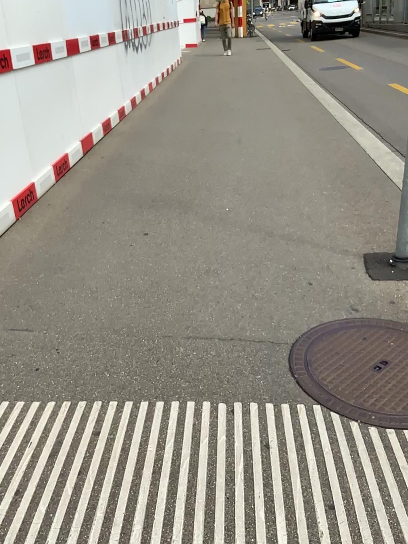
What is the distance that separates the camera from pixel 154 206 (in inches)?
168

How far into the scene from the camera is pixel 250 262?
331cm

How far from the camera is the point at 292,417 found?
2.10 meters

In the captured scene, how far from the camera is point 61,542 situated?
163cm

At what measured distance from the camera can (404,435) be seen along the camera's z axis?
2.00 m

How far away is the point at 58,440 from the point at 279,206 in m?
2.62

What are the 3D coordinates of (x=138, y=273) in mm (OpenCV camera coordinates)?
(-372, 7, 3236)

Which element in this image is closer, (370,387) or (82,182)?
(370,387)

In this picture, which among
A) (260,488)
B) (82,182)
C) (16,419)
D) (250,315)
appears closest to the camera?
(260,488)

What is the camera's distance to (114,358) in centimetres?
248

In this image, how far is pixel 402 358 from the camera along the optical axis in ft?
7.92

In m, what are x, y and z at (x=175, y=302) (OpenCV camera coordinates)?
(-0.14, 0.16, 2.91)

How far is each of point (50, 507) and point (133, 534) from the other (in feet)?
0.93

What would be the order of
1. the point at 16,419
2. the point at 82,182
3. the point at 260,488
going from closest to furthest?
the point at 260,488 < the point at 16,419 < the point at 82,182

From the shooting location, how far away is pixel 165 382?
231 centimetres

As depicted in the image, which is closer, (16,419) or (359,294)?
(16,419)

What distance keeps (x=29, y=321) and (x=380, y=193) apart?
281 centimetres

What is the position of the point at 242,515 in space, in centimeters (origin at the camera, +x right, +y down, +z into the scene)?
(11, 72, 170)

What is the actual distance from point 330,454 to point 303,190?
2.84 m

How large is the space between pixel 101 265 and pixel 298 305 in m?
1.21

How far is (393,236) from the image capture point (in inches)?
138

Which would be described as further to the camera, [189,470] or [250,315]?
[250,315]

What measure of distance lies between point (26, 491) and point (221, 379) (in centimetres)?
85
